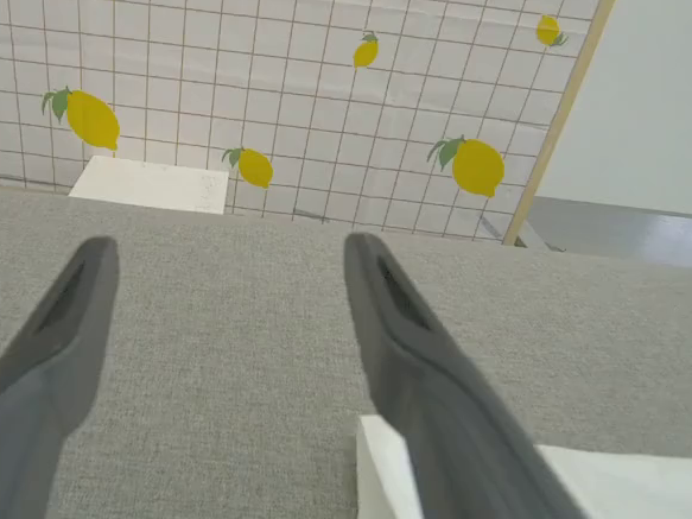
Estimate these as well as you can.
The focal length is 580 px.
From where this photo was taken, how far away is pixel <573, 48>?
approx. 85.5 cm
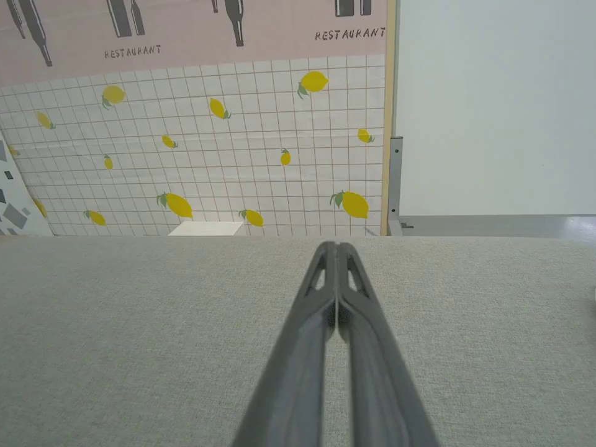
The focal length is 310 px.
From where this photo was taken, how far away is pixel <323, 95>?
approx. 81.1 cm
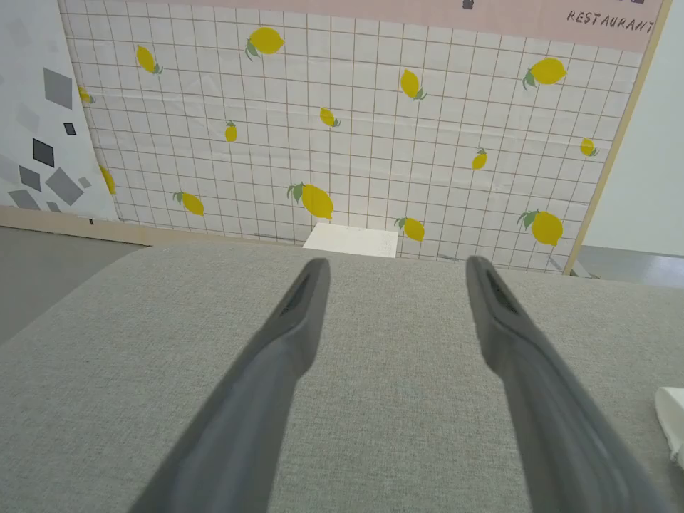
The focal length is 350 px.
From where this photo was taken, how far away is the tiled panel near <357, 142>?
approx. 81.7 cm
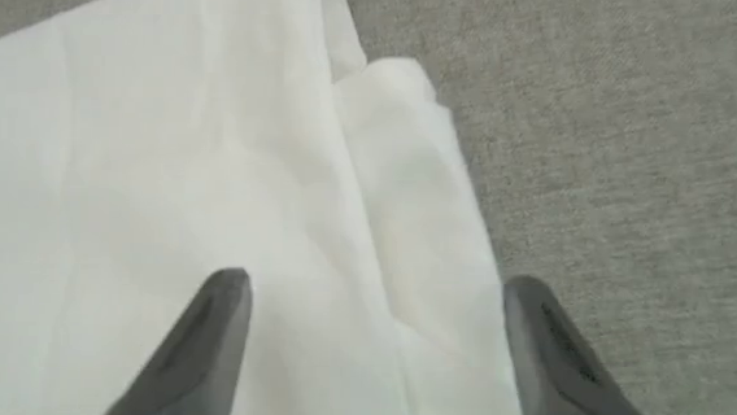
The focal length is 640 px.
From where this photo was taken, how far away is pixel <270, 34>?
approx. 14.7 cm
